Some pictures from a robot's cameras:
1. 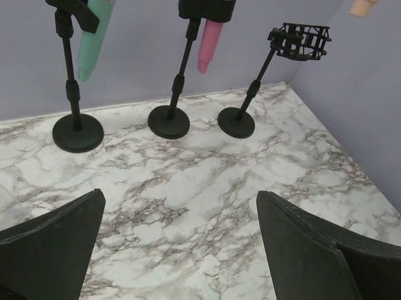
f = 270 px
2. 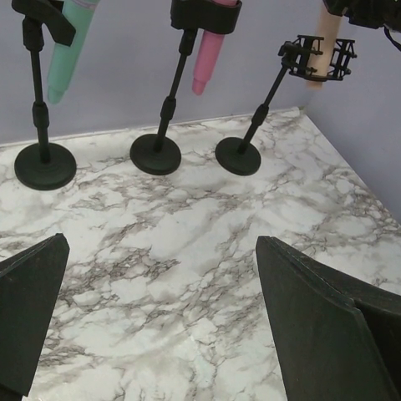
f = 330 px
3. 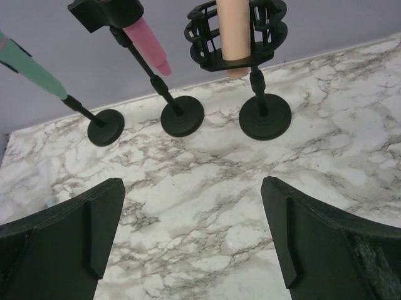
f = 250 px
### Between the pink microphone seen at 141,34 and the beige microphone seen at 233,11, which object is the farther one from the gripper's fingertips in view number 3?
the pink microphone

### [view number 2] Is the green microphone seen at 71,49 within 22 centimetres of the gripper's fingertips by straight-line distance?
no

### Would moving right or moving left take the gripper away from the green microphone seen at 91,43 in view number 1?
right

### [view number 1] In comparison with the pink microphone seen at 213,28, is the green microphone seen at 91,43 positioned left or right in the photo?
left

